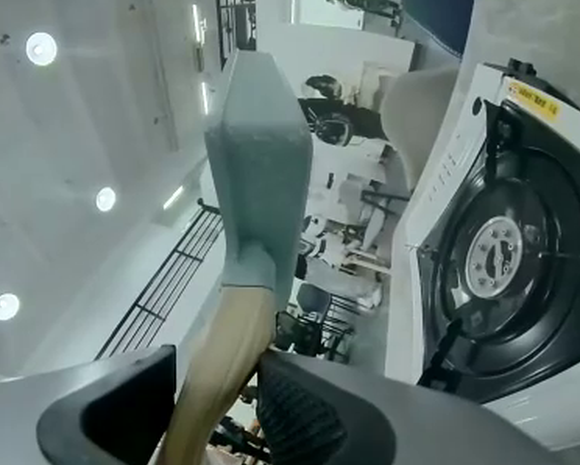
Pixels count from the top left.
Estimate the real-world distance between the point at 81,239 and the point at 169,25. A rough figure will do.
632 cm
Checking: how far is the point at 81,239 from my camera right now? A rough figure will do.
394 cm
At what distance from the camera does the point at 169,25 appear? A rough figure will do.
478 cm
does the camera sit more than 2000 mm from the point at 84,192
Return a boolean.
true
